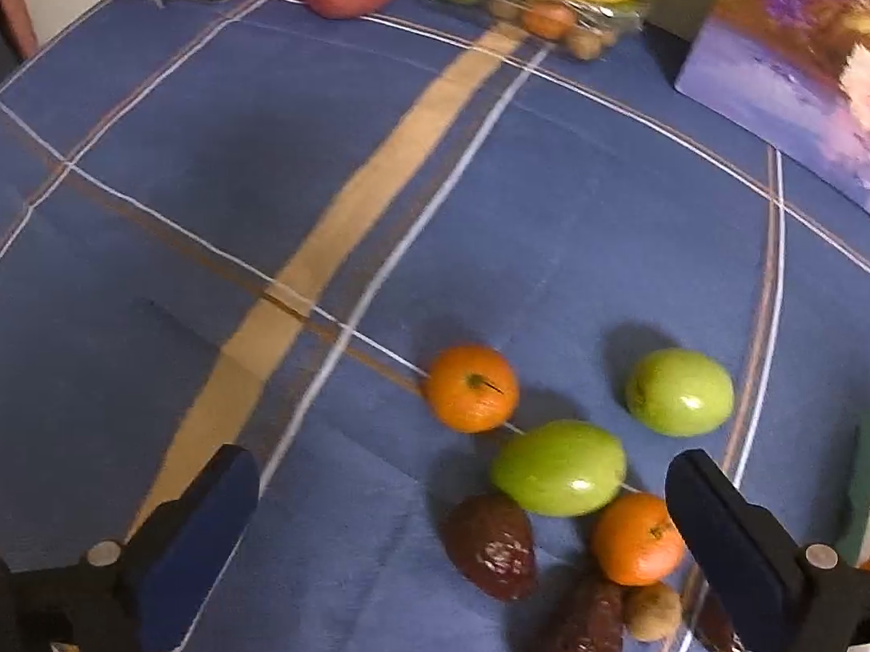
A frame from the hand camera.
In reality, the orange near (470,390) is 3.4 cm wide.
